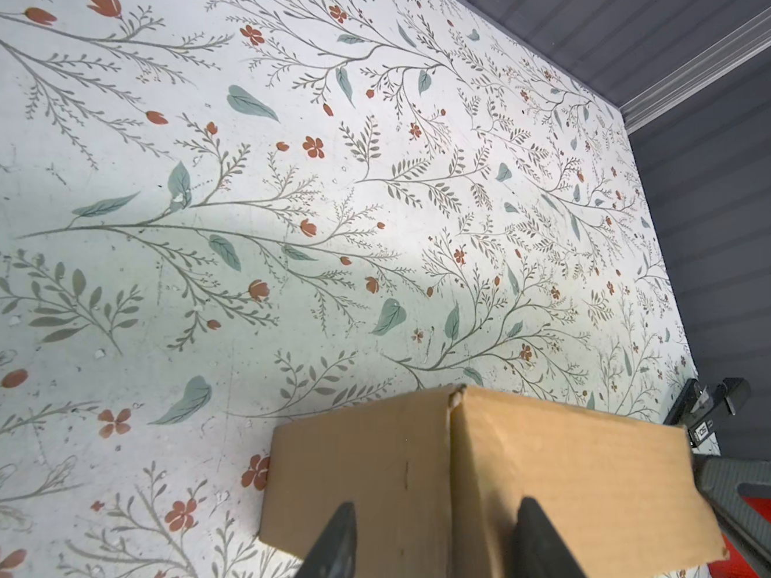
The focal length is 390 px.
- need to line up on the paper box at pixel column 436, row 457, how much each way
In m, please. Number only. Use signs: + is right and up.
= 0.001, 0.010
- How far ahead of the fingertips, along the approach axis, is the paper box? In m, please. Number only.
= 0.009
